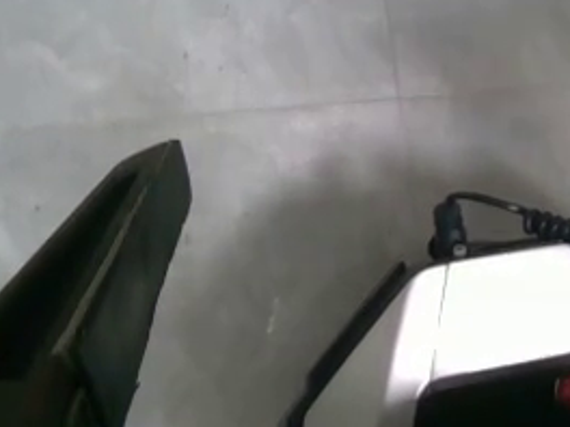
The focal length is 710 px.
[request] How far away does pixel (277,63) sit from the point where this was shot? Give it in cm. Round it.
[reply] Roughly 81 cm
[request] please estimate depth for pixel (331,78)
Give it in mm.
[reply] Roughly 806 mm
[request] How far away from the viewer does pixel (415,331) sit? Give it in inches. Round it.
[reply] Roughly 21 in
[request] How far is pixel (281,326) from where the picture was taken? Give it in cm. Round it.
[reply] Roughly 78 cm
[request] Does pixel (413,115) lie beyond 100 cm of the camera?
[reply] No
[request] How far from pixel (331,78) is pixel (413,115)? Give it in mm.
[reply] Roughly 103 mm
